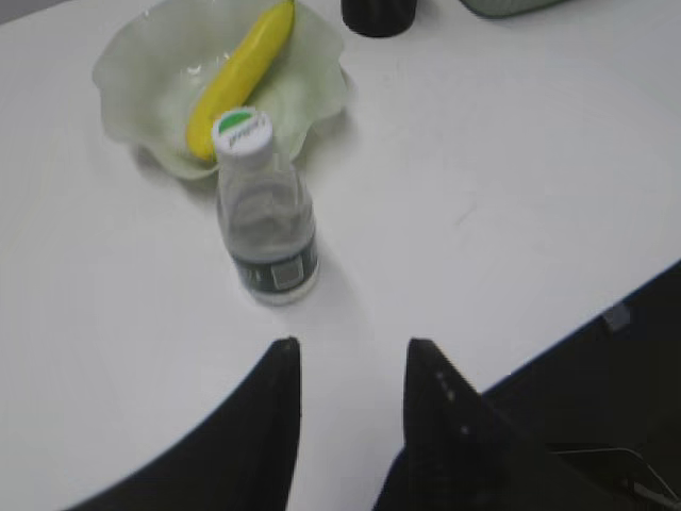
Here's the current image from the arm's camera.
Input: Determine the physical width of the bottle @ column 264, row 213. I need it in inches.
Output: 2.1 inches
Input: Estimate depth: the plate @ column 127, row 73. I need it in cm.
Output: 44.9 centimetres
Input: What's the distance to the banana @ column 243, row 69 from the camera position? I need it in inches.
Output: 17.9 inches
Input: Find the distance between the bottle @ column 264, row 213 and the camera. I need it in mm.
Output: 289 millimetres
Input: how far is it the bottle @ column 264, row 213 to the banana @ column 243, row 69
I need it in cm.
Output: 21.5 centimetres
